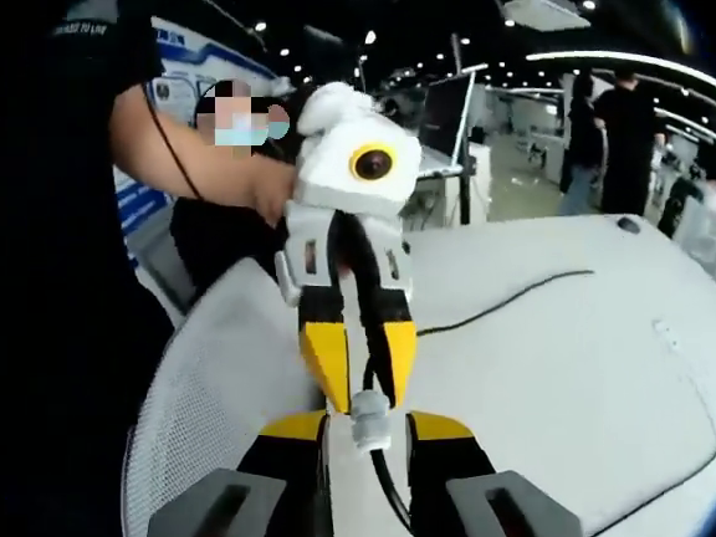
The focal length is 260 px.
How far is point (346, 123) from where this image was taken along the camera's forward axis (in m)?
0.132

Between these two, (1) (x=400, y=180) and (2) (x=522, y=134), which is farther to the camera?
(2) (x=522, y=134)

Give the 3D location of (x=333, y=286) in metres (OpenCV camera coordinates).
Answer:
(-0.013, 0.010, 0.143)

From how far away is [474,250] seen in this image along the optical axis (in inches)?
20.43

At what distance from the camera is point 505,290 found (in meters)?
0.400

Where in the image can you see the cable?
[384, 481]

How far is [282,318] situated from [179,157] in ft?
0.823

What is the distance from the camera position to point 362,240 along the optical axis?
174 mm

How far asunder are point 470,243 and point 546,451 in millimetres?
451

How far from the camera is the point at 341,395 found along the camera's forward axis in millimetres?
115

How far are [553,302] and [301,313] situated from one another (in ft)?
1.377

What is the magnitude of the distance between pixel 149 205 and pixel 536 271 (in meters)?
1.824

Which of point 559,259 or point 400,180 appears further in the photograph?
point 559,259

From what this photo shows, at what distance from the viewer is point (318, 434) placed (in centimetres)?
7.9

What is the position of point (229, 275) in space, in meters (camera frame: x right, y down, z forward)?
(-0.158, 0.007, 0.297)

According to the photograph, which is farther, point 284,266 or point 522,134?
point 522,134

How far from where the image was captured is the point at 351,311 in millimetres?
425

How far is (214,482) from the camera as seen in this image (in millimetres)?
45
